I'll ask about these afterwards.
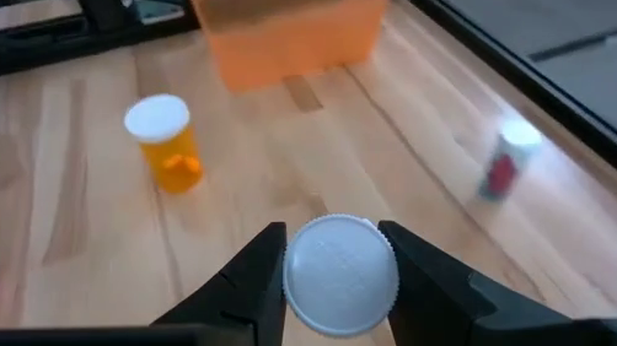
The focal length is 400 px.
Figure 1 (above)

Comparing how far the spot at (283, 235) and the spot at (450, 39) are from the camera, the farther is the spot at (450, 39).
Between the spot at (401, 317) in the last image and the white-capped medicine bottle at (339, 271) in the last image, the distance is 0.018m.
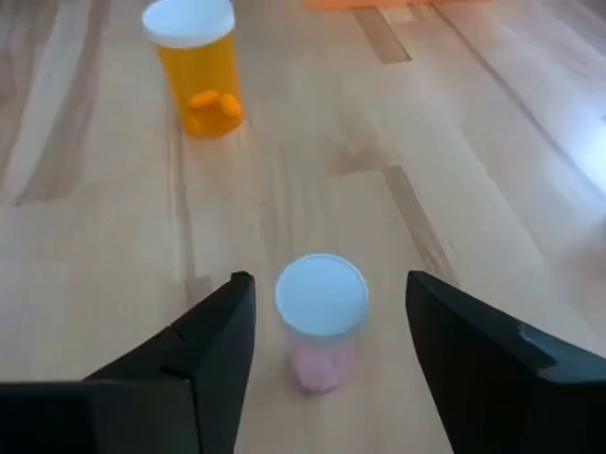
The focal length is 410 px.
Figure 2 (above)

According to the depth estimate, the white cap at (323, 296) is 0.112m from the camera.
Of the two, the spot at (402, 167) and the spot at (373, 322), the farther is the spot at (402, 167).
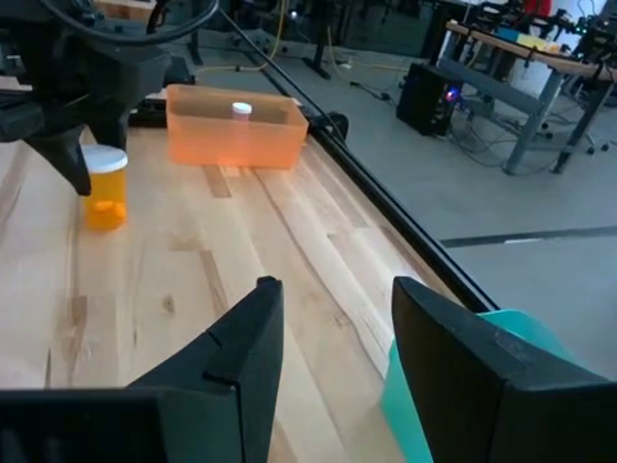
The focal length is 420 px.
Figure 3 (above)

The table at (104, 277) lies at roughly 0.353m from the camera.
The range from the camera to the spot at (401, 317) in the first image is 0.088m.
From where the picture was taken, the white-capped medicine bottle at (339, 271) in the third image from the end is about 0.083m away.
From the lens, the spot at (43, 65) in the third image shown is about 0.304m away.
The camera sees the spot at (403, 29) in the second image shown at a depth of 0.310m.
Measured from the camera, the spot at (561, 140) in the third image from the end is 0.341m away.
